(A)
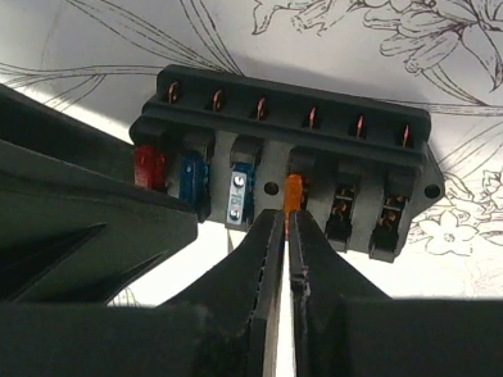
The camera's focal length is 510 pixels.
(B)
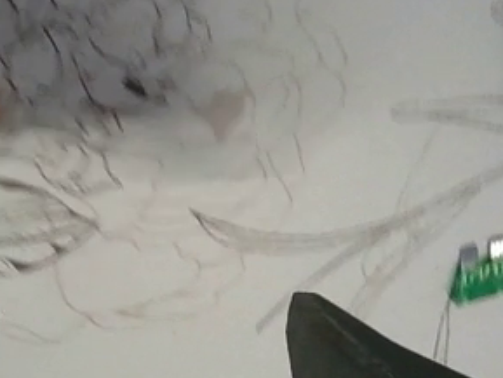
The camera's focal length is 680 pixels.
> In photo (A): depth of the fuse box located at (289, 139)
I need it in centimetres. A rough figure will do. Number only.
16
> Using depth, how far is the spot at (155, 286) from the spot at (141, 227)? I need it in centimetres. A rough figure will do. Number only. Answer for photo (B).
2
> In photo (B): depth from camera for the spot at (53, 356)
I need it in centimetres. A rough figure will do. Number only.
18
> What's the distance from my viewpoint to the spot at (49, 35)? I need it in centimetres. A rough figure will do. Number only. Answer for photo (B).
14
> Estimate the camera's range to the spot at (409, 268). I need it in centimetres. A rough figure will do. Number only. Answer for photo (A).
20
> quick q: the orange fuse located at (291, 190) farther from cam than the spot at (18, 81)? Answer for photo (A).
no
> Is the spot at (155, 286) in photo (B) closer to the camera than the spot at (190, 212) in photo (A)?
no
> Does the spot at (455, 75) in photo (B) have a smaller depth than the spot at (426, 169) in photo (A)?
no
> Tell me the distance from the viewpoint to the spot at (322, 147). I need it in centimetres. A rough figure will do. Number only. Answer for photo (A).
15
